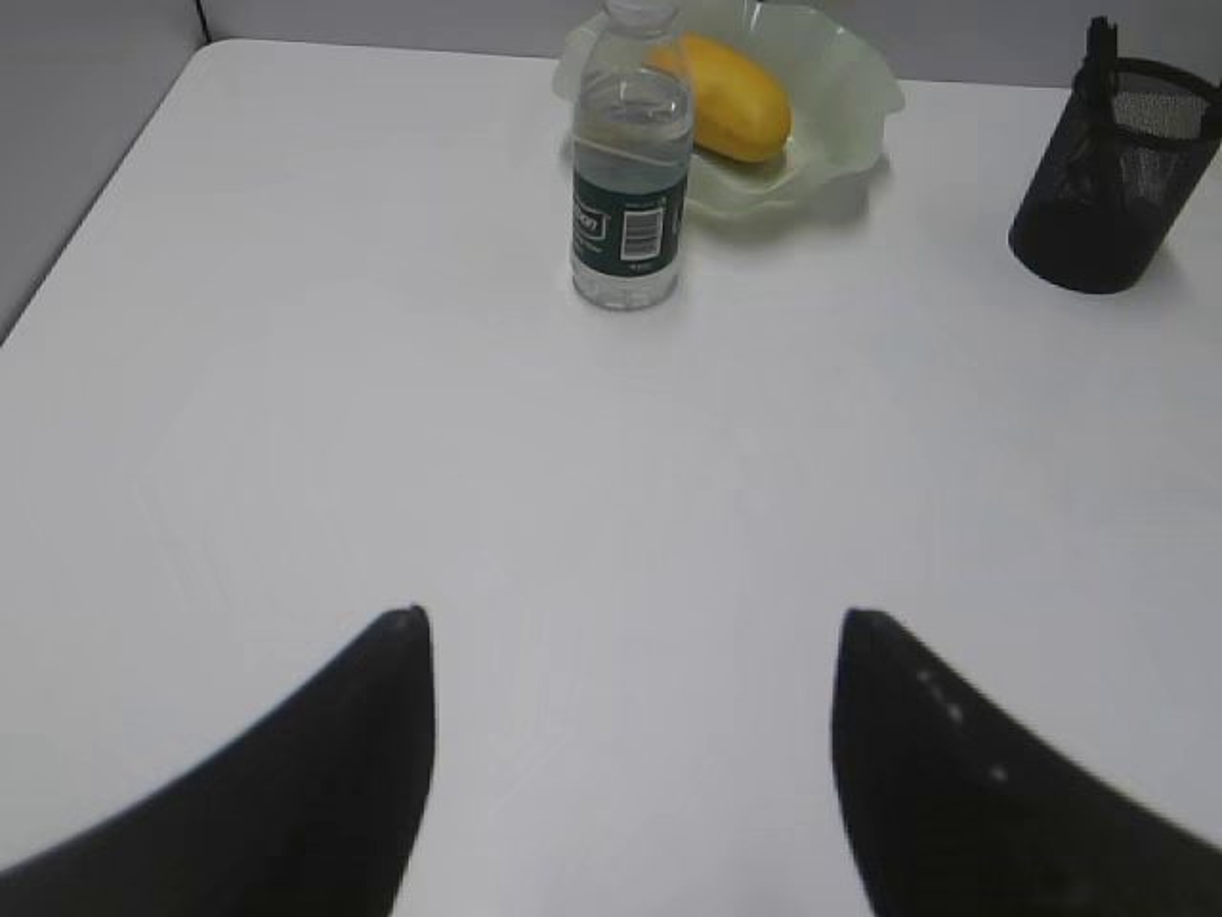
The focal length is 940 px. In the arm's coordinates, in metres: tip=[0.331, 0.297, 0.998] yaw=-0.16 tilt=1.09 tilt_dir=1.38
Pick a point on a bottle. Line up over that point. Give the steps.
Bottle: at (634, 113)
Going straight down, the gripper lands: below the image
Offset right in the image ≈ 0.013 m
Offset up in the image ≈ 0.323 m
Image right, in the arm's axes = (cos(yaw), sin(yaw)) = (cos(-0.16), sin(-0.16)) = (0.987, -0.159)
Image up, in the arm's axes = (-sin(yaw), cos(yaw)) = (0.159, 0.987)
Move = offset right · image right + offset up · image up = 0.013 · (0.987, -0.159) + 0.323 · (0.159, 0.987) = (0.064, 0.317) m
Goal = tip + move = (0.331, 0.297) + (0.064, 0.317) = (0.395, 0.614) m
Length of the move = √(0.064² + 0.317²) = 0.323 m
Lined up already (within 0.02 m)? 0.323 ≥ 0.02, so no
